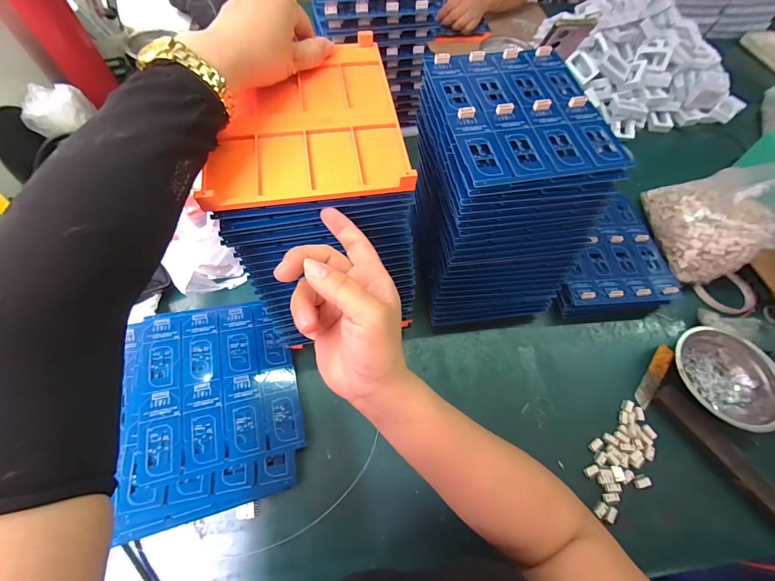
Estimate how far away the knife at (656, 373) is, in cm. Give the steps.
Edge pixels: (668, 346), (639, 406)
Real size parallel to the image plane ≈ 8.8 cm
Apparent size = sqrt((668 - 639)^2 + (406 - 346)^2) = 67 px
Focal length ≈ 340 px
Depth = focal length * real size / apparent size = 340 * 8.8 / 67 = 44.7 cm
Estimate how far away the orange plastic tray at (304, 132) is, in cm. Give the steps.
Edge pixels: (202, 173), (416, 173)
Real size parallel to the image plane ≈ 18.9 cm
Apparent size = 416 - 202 = 214 px
Depth = focal length * real size / apparent size = 340 * 18.9 / 214 = 30.0 cm
